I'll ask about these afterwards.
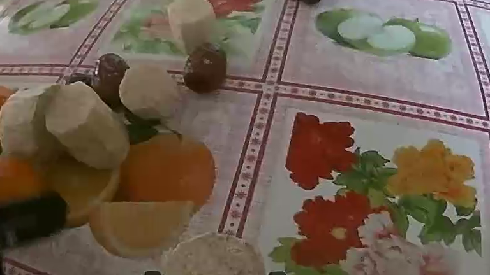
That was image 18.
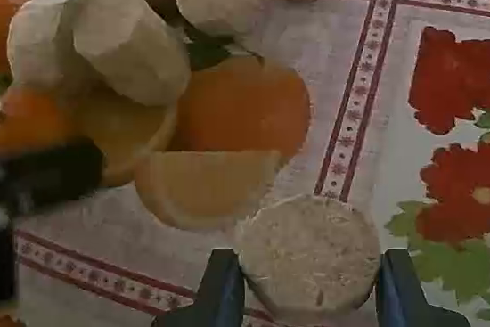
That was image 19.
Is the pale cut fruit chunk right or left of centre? left
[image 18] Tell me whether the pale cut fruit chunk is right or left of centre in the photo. left
